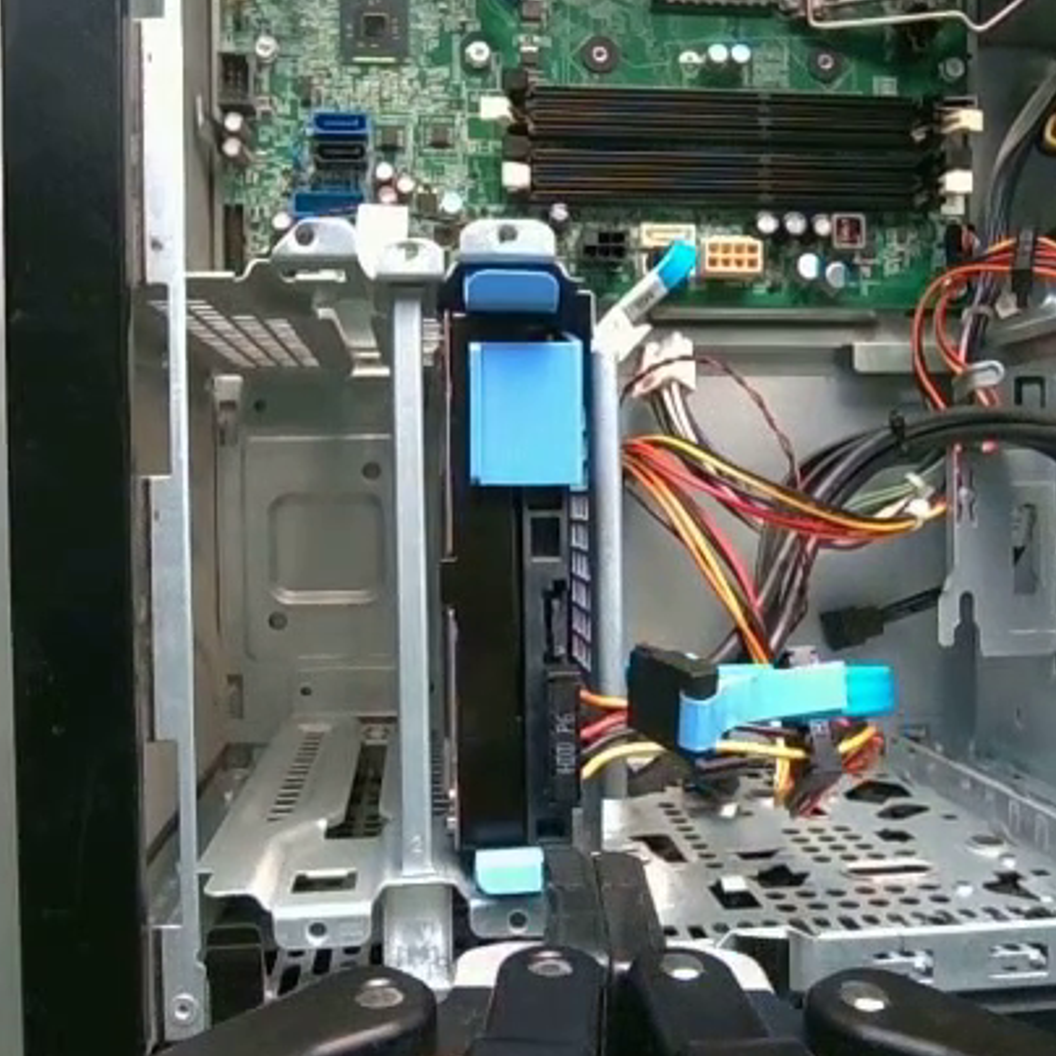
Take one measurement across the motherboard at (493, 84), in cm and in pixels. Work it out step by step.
Physical size ≈ 24.0 cm
Endpoints: (218, 84), (965, 84)
Size in pixels = 965 − 218 = 747 px
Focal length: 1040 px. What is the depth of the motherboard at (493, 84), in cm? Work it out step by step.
Distance = focal length × physical size / size in pixels = 1040 × 24.0 / 747 = 33.4 cm
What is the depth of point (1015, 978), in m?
0.18
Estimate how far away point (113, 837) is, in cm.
16.4
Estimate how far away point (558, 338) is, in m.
0.19
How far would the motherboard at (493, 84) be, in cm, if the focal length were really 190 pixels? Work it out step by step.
Distance = focal length × physical size / size in pixels = 190 × 24.0 / 747 = 6.1 cm
